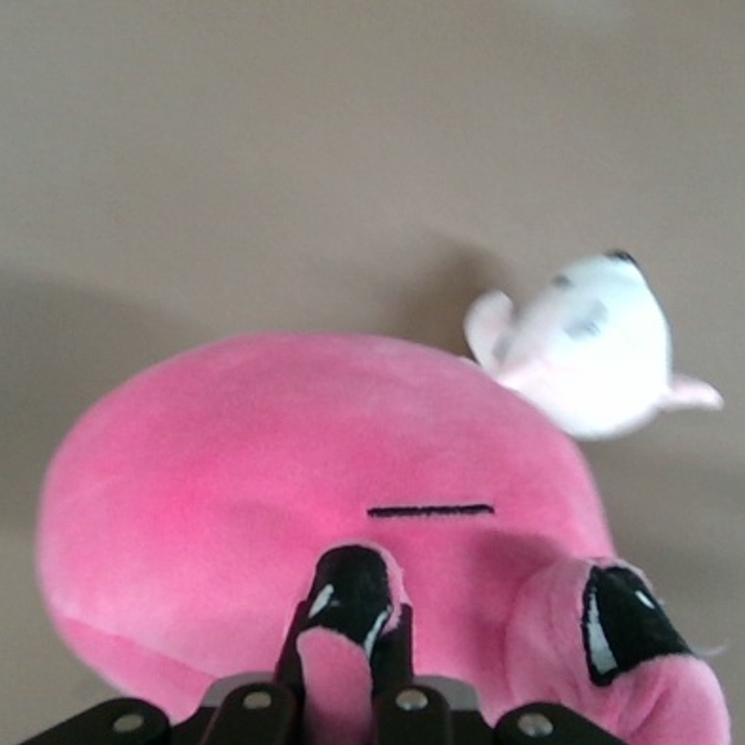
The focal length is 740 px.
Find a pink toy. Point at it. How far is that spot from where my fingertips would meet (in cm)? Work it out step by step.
Where the fingertips would meet: at (352, 674), depth ≈ 16.4 cm
Pink toy: at (260, 454), depth ≈ 18.0 cm
Ahead = object depth − fingertip depth = 18.0 − 16.4 = 1.6 cm
Right of the fingertips ≈ -2.3 cm
Down from the fingertips ≈ -4.8 cm
Total distance = √(ahead² + right² + down²) = √(1.6² + (-2.3)² + (-4.8)²) = 5.6 cm
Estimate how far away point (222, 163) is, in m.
0.489
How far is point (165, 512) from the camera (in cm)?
17.5
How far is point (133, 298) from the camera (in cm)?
48.8
